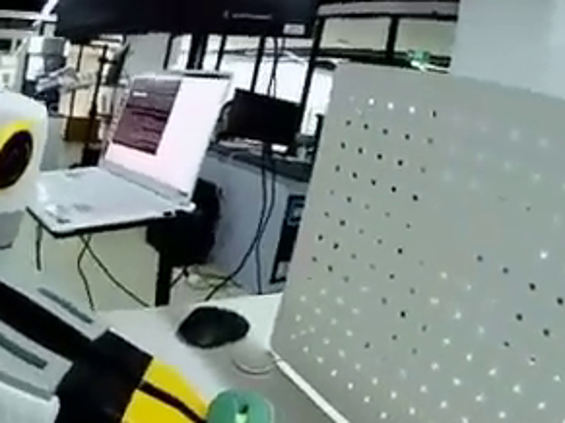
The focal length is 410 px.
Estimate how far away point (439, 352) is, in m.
0.318
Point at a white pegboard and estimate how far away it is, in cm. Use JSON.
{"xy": [534, 282], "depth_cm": 24.6}
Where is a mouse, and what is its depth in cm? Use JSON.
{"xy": [210, 326], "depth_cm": 53.8}
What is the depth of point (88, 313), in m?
0.159
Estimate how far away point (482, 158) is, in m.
0.278
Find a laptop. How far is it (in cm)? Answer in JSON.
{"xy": [142, 181], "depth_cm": 77.4}
